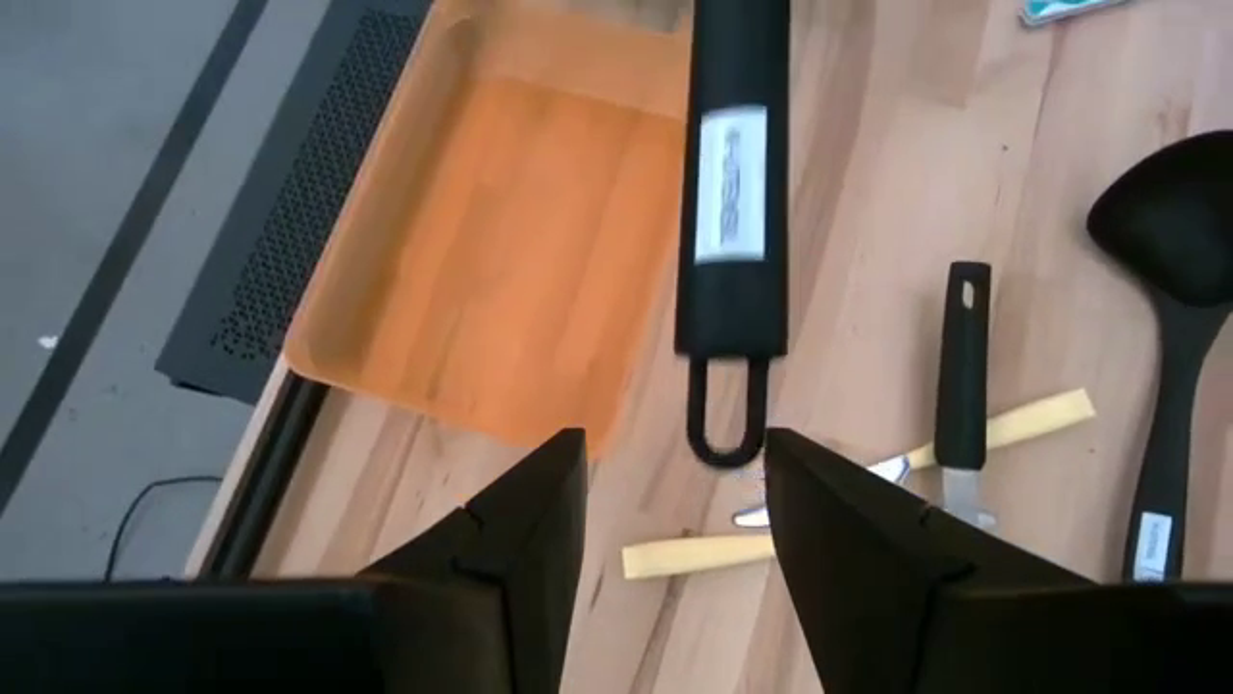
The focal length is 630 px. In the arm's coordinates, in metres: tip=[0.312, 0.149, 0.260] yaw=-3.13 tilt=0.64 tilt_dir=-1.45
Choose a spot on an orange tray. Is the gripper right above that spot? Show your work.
Orange tray: at (465, 253)
Spot straight below the gripper: (678, 514)
Gap right in the picture ≈ -0.137 m
Gap up in the picture ≈ 0.169 m
Picture right, in the arm's axes = (cos(yaw), sin(yaw)) = (cos(-3.13), sin(-3.13)) = (-1.000, -0.012)
Picture up, in the arm's axes = (-sin(yaw), cos(yaw)) = (0.012, -1.000)
Move = gap right * picture right + gap up * picture up = -0.137 * (-1.000, -0.012) + 0.169 * (0.012, -1.000) = (0.139, -0.167) m
Goal = tip + move = (0.312, 0.149) + (0.139, -0.167) = (0.451, -0.018) m
Distance to move = sqrt(0.139^2 + (-0.167)^2) = 0.217 m
Lined up (within 0.02 m)? 0.217 >= 0.02, so no
